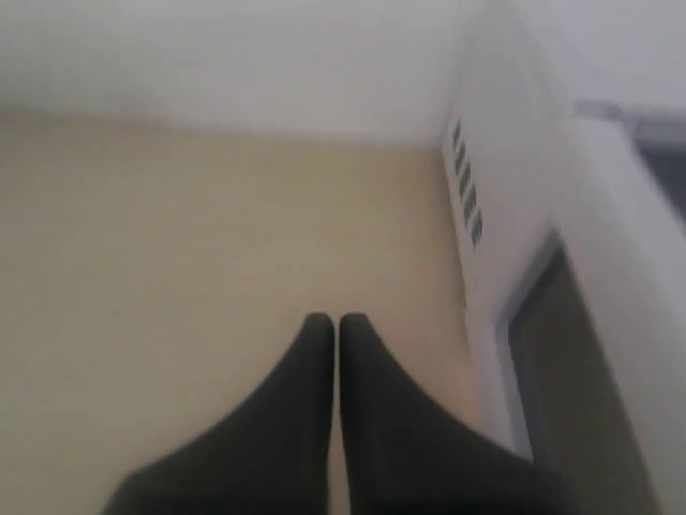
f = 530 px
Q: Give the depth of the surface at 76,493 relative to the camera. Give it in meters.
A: Somewhere near 0.38 meters.
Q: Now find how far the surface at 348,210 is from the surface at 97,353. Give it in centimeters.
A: About 30 centimeters.
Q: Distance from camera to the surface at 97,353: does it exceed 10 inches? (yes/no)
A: yes
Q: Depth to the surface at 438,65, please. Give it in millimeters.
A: 614 millimeters from the camera.
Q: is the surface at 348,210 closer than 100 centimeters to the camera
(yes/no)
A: yes
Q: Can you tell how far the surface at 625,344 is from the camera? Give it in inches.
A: Depth: 10 inches.
